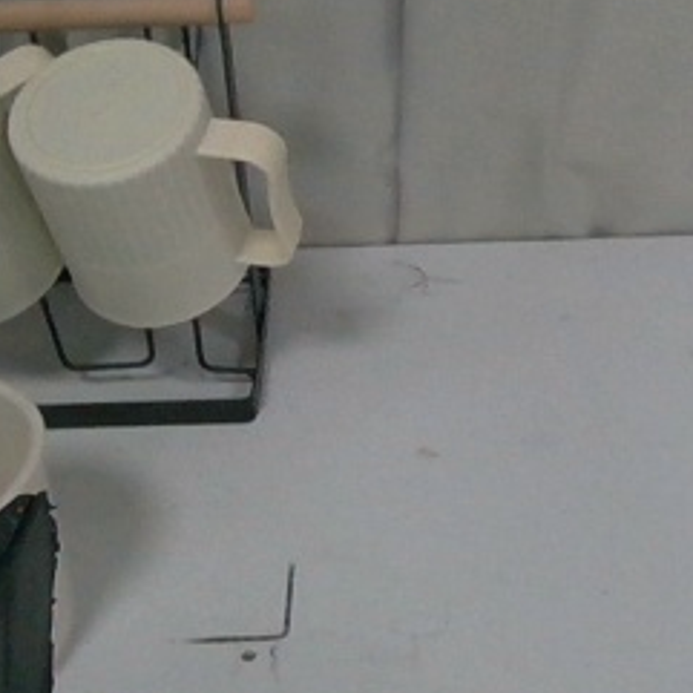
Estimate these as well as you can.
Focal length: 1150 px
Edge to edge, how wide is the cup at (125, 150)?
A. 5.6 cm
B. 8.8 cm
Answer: B
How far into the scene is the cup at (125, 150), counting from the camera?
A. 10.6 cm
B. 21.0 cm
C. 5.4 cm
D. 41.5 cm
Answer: D
